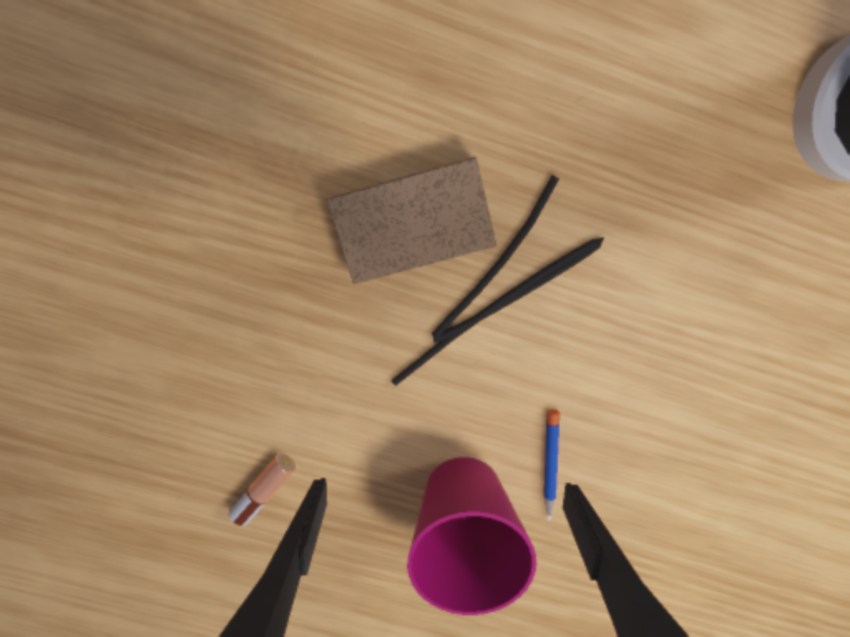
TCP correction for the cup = 2.7 centimeters right and 17.2 centimeters down.
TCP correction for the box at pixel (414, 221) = 1.3 centimeters left and 7.4 centimeters up.
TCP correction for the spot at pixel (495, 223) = 4.1 centimeters right and 6.9 centimeters up.
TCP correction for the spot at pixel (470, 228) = 2.1 centimeters right and 7.0 centimeters up.
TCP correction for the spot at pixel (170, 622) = 23.4 centimeters left and 28.4 centimeters down.
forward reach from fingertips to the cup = 16.4 centimeters.
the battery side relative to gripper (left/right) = Left.
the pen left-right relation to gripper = Right.
